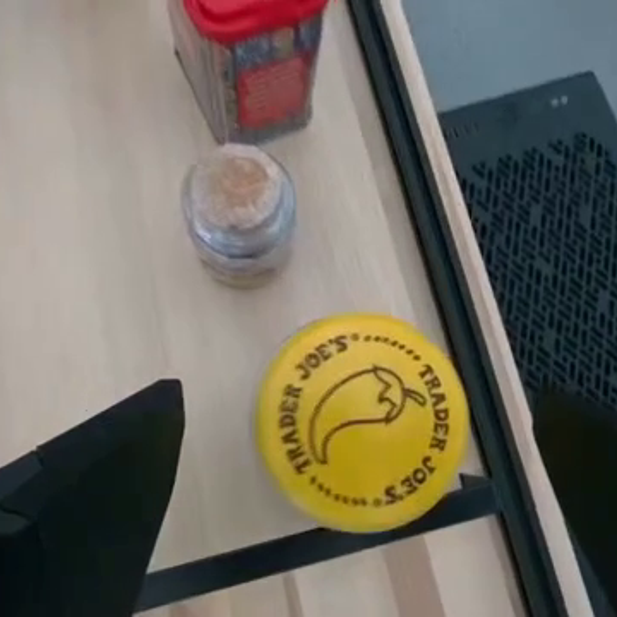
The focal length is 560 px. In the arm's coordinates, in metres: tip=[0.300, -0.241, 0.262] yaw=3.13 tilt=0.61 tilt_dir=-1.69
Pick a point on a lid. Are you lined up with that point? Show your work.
Lid: at (362, 401)
Where the gripper would land, going straight down: (353, 412)
Error right in the image ≈ 0.002 m
Error up in the image ≈ 0.002 m
Image right, in the arm's axes = (cos(yaw), sin(yaw)) = (cos(3.13), sin(3.13)) = (-1.000, 0.012)
Image up, in the arm's axes = (-sin(yaw), cos(yaw)) = (-0.012, -1.000)
Move = error right × image right + error up × image up = 0.002 × (-1.000, 0.012) + 0.002 × (-0.012, -1.000) = (-0.002, -0.002) m
New position = tip + move = (0.300, -0.241) + (-0.002, -0.002) = (0.298, -0.243) m
Length of the move = √((-0.002)² + (-0.002)²) = 0.003 m
Lined up (within 0.02 m)? 0.003 < 0.02, so yes
